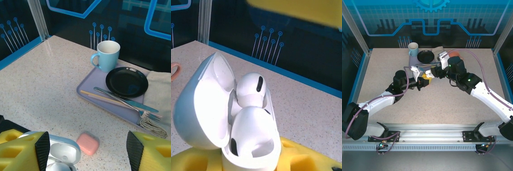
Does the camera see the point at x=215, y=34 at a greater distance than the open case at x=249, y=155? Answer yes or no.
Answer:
Yes.
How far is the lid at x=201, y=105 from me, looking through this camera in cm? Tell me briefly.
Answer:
Approximately 5.1 cm.
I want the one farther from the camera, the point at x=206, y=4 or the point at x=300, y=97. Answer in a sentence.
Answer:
It would be the point at x=206, y=4.
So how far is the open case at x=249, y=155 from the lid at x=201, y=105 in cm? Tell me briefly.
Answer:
2.3 cm
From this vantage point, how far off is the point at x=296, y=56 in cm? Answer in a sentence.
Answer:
I'd say 70.1 cm.
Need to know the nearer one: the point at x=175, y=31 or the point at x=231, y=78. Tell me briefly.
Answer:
Closer: the point at x=231, y=78
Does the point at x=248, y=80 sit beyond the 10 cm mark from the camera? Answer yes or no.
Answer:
No.
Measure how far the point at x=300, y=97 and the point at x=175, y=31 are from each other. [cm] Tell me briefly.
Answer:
~52.9 cm
